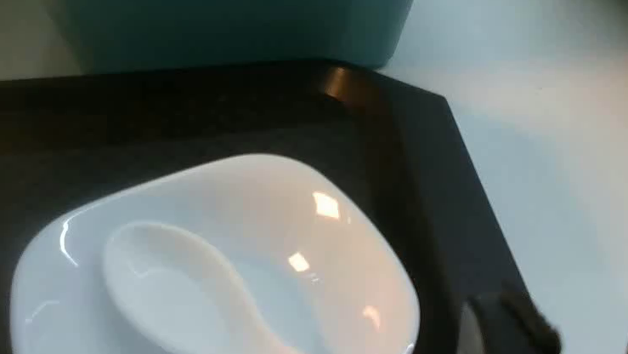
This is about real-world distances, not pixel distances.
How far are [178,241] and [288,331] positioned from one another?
0.188 ft

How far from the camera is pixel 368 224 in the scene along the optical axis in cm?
28.8

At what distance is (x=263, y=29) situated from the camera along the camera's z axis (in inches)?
15.57

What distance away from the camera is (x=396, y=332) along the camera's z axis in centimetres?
25.8

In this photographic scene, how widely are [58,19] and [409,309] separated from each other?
9.00 inches

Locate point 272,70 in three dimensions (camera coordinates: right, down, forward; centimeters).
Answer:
(-2.2, -5.7, 40.7)

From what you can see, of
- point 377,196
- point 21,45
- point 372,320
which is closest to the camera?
point 372,320

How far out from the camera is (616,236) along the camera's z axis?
0.327 meters

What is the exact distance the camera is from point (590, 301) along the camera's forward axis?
0.302 metres

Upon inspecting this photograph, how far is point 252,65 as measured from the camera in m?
0.412

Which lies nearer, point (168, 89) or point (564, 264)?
point (564, 264)

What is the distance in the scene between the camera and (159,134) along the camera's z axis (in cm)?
37.9

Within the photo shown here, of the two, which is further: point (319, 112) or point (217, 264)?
point (319, 112)

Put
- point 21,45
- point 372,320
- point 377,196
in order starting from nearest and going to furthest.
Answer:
point 372,320 < point 377,196 < point 21,45

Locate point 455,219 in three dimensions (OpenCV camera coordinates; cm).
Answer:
(5.3, 1.6, 29.0)

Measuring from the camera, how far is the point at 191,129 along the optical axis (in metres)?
0.381

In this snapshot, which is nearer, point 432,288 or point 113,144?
point 432,288

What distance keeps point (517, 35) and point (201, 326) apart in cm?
27.5

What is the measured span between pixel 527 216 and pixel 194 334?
0.154 m

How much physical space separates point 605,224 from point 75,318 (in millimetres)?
218

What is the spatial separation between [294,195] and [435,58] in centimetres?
17.0

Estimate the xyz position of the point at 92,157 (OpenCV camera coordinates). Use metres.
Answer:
(-0.107, -0.010, 0.367)

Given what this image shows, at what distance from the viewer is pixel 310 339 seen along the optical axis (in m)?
0.271
